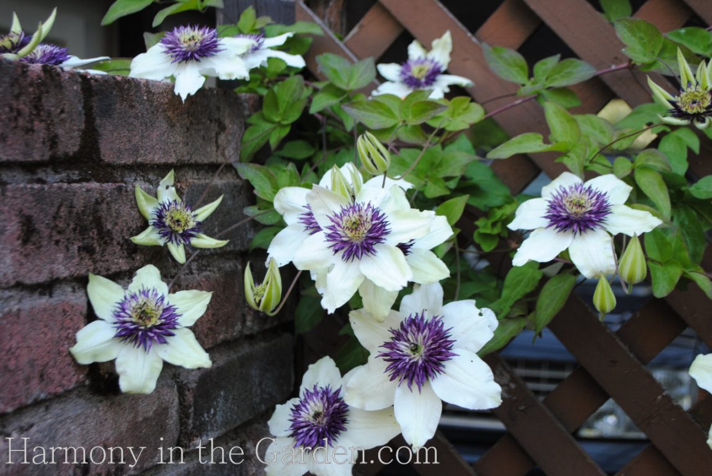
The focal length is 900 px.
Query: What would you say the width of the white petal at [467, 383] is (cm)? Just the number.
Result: 2.8
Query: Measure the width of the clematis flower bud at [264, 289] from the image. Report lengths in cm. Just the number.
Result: 2.0
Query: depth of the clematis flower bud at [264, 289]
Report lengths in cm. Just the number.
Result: 50.0
